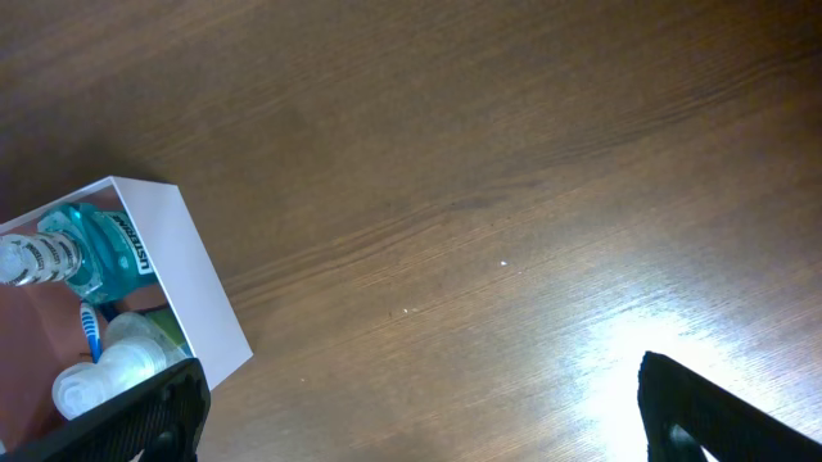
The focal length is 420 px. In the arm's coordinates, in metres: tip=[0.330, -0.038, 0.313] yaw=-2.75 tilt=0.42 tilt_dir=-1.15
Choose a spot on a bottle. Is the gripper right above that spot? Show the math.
Bottle: pixel (84, 250)
Going straight down, the gripper lands at: (412, 262)
Gap right in the image ≈ -0.226 m
Gap up in the image ≈ 0.018 m
Image right, in the arm's axes = (cos(yaw), sin(yaw)) = (cos(-2.75), sin(-2.75)) = (-0.924, -0.382)
Image up, in the arm's axes = (-sin(yaw), cos(yaw)) = (0.382, -0.924)
Move = gap right × image right + gap up × image up = -0.226 × (-0.924, -0.382) + 0.018 × (0.382, -0.924) = (0.216, 0.070) m
Target = tip + move = (0.330, -0.038) + (0.216, 0.070) = (0.546, 0.032) m
Distance to move = √(0.216² + 0.070²) = 0.227 m
Lined up (within 0.02 m)? 0.227 ≥ 0.02, so no
